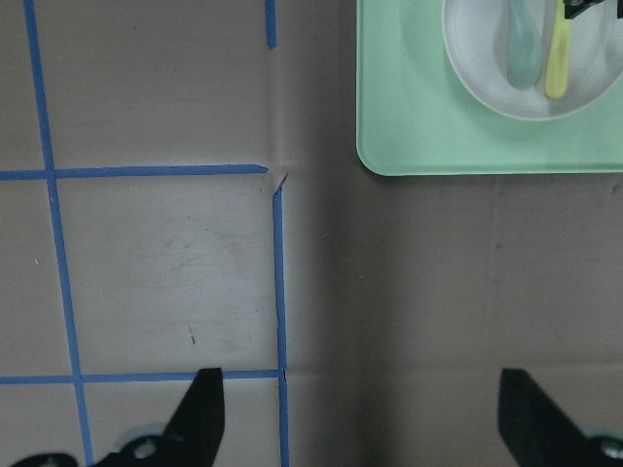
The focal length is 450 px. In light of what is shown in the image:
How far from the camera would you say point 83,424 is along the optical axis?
0.531 m

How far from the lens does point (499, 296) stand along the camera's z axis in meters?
0.518

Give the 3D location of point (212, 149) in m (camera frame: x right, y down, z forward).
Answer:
(-0.109, -0.088, 0.477)

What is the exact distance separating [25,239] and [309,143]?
325 millimetres

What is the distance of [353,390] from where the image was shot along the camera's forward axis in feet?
1.750

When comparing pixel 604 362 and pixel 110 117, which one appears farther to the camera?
pixel 604 362

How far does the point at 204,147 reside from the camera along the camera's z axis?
1.565 ft

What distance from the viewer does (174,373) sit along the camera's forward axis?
1.711 ft

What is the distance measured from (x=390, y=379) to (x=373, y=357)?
3.6 centimetres

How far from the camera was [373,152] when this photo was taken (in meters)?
0.480

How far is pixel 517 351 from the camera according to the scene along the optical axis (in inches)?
20.91

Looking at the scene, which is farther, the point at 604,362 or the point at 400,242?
the point at 604,362

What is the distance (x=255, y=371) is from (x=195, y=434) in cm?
42.4

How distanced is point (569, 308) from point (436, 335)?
0.159 meters

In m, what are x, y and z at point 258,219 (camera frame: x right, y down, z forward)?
(-0.063, -0.014, 0.492)

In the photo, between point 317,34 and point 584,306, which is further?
point 584,306

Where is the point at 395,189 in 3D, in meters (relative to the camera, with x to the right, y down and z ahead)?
(0.087, -0.047, 0.492)

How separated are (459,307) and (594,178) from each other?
0.206 meters

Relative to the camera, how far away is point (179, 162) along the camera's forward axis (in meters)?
0.479

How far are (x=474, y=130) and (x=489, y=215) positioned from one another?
0.095 metres

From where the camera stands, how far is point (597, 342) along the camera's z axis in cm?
53.3
